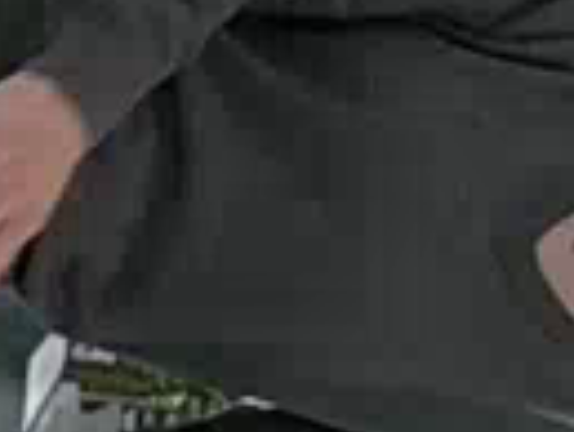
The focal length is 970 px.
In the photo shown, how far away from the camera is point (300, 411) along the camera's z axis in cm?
78.2

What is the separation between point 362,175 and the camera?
2.327 ft

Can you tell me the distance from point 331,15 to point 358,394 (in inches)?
10.83

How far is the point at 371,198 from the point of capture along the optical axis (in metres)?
0.714

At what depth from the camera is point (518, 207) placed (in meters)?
0.733

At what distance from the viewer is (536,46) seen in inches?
28.04

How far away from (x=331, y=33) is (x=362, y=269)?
0.551 feet

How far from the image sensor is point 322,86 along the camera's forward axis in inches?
27.54

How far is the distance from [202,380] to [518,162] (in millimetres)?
283

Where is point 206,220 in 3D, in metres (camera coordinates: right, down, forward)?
(-0.058, 0.003, 0.708)

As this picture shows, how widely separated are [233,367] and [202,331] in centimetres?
3.8

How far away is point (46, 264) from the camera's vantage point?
2.389ft

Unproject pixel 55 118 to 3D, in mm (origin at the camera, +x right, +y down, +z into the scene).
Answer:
(-129, -54, 536)

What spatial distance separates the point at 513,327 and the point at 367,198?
13.9 cm

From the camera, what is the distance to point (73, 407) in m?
8.858

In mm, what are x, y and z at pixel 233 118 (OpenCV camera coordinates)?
(-39, -69, 698)

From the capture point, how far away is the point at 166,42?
587 mm

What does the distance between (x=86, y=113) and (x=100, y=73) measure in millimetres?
25
